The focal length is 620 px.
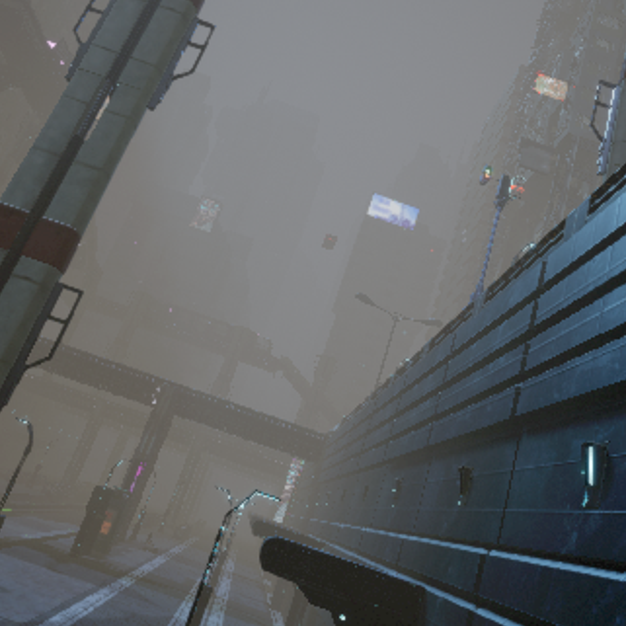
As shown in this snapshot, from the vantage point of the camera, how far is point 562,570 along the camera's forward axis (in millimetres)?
8327

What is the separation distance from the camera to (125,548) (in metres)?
46.1

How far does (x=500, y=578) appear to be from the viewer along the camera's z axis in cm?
1014

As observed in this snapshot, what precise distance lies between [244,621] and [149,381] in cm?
2091

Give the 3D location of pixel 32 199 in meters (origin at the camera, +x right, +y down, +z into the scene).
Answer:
(-7.14, -2.91, 16.02)

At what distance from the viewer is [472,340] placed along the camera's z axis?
1669 cm

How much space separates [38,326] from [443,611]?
36.6 feet

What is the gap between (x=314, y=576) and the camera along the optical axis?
44.2ft

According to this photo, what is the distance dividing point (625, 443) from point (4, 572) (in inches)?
1019

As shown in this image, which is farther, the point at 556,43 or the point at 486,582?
the point at 556,43

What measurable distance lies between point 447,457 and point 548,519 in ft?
21.1

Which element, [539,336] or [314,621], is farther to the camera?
[314,621]

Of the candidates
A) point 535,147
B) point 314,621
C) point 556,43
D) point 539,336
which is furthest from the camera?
point 556,43

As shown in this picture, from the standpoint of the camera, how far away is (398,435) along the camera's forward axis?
22.3 metres

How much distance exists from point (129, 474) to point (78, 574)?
1281 cm

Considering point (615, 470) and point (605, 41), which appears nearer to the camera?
point (615, 470)

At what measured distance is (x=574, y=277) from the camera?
11.1m

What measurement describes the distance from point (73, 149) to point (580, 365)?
13.5m

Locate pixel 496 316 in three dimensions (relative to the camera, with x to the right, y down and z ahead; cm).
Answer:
(448, 8, 1509)

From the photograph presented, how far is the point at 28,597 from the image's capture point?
23.4m

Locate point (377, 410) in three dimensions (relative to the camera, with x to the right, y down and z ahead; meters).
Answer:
(3.03, 4.49, 29.08)

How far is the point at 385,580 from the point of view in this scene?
13577 mm

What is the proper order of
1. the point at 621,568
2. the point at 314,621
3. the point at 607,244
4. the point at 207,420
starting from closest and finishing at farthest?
1. the point at 621,568
2. the point at 607,244
3. the point at 314,621
4. the point at 207,420
